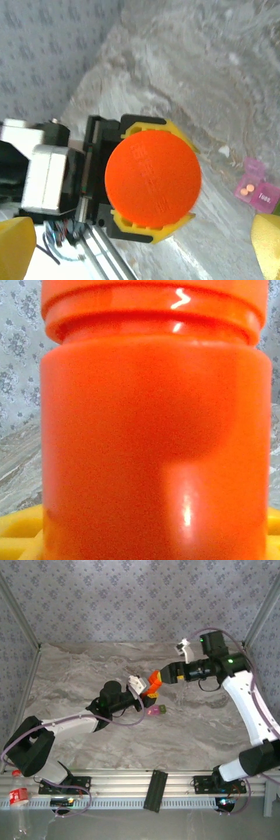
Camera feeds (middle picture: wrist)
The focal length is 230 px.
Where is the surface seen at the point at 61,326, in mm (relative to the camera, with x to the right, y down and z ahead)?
(-17, -20, 50)

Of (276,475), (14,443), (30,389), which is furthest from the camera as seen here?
(30,389)

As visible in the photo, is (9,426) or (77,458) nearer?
(77,458)

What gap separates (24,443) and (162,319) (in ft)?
1.661

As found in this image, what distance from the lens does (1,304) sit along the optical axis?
1.520 ft

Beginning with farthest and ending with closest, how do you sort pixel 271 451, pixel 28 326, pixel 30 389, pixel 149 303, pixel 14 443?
1. pixel 30 389
2. pixel 28 326
3. pixel 14 443
4. pixel 271 451
5. pixel 149 303

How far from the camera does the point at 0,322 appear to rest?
1.543 feet

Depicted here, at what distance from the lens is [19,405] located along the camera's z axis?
0.544 m

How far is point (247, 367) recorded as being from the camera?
0.147 feet

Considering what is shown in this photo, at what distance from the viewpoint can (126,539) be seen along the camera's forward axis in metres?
0.043

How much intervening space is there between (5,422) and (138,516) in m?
0.573

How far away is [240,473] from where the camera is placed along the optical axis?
45mm

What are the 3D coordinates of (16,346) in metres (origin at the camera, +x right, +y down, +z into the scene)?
(-0.271, -0.161, 0.508)

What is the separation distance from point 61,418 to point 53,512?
2.1 cm

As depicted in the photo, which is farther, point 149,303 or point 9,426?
point 9,426

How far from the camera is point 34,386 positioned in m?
0.568

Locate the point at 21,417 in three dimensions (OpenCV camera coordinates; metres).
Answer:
(-0.284, -0.006, 0.557)

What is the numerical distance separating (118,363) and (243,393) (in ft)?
0.082

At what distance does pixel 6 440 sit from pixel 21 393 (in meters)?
0.117

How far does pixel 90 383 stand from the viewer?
43 millimetres

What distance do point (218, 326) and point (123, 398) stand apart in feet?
0.081

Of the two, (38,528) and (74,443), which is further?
(38,528)

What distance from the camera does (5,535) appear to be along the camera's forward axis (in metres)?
0.062
